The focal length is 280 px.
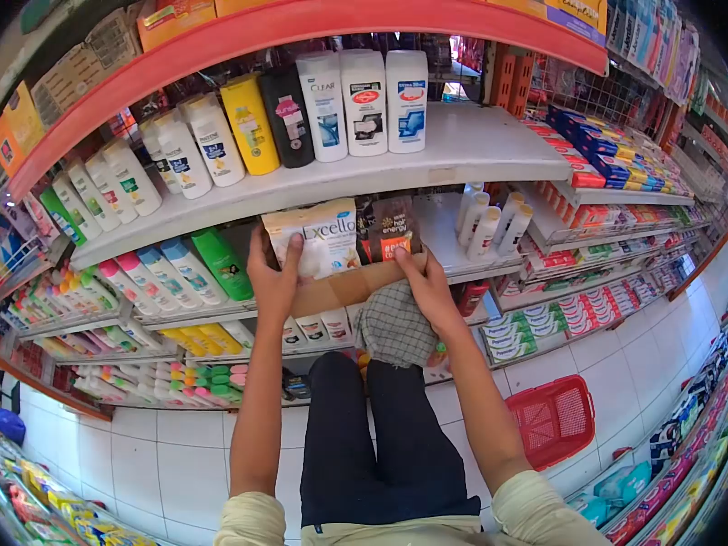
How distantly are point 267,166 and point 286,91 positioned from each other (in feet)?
0.337

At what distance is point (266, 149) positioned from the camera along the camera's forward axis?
302 mm

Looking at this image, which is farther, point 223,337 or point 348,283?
point 223,337

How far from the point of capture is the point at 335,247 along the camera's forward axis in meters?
0.368

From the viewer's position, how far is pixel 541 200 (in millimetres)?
572

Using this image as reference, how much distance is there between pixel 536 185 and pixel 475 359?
51.1 centimetres

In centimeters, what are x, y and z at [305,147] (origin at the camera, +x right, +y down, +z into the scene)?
(-7.1, -15.6, 31.7)

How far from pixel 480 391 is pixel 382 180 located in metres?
0.309

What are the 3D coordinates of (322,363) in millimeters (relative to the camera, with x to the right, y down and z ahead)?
(-88, 194, 571)

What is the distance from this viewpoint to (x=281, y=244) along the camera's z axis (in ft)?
1.179

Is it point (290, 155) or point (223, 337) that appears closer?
point (290, 155)

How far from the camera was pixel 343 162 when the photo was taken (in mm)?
332

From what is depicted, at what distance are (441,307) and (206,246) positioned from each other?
36.5cm

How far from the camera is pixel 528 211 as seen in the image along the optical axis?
0.456m

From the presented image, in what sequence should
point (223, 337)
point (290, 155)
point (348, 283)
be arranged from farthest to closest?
point (223, 337) > point (348, 283) > point (290, 155)

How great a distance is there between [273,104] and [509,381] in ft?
3.921

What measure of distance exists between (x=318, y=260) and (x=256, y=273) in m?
0.086

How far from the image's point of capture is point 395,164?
32.9 centimetres

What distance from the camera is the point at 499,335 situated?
945 mm

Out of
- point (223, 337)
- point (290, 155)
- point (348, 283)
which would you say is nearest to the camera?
point (290, 155)

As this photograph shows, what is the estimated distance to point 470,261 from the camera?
531 mm

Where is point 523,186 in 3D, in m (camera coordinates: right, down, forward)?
(0.411, -0.222, 0.608)
